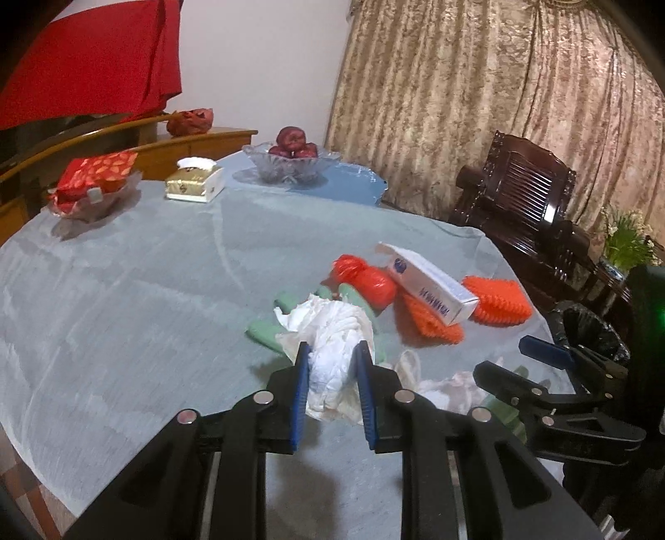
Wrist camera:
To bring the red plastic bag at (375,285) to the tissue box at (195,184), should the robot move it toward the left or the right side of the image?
Left
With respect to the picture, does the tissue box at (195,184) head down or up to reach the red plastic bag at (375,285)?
Down
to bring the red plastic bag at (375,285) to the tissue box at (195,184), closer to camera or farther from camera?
Farther
